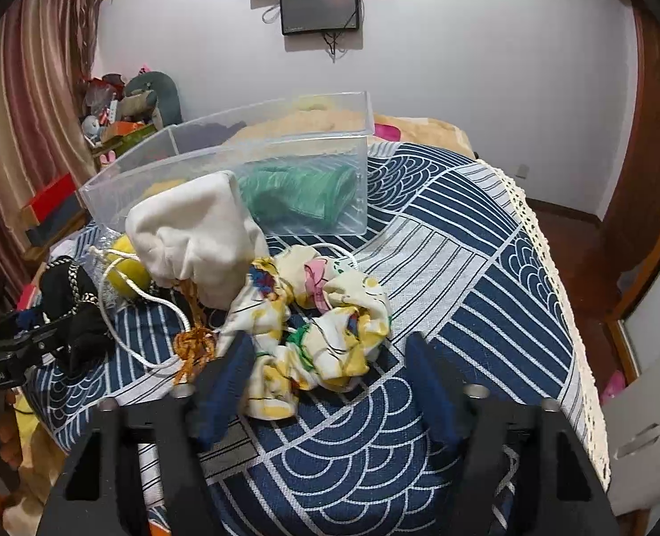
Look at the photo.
The camera sees the white drawstring pouch @ <196, 236> at a depth of 0.120 m.
The nearer to the camera, of the yellow floral scrunchie @ <318, 320> and the green cloth @ <298, 192>, is the yellow floral scrunchie.
Along the camera's viewing axis, the cloth-covered table @ <468, 258> is 0.142 m out.
The vector from the white drawstring pouch @ <196, 236> to point <374, 61> has a length of 1.475 m.
Point <299, 286> and the green cloth @ <298, 192> are 0.063 m apart.
The distance of the yellow floral scrunchie @ <318, 320> from the cloth-covered table @ <468, 258> is about 0.093 m.
Point <374, 61> sits 1.115 m from the camera.
The photo places point <209, 315> at a depth of 0.145 m.
